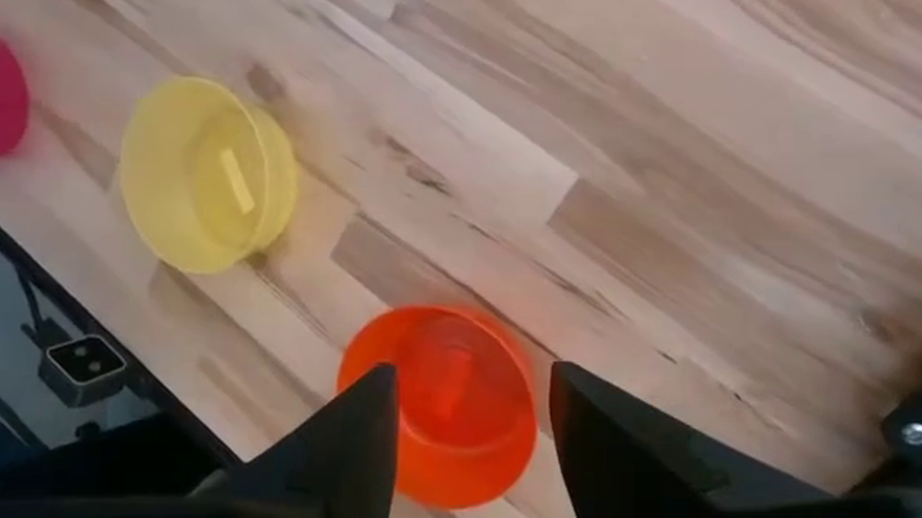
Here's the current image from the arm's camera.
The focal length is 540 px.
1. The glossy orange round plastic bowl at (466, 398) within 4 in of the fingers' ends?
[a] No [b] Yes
a
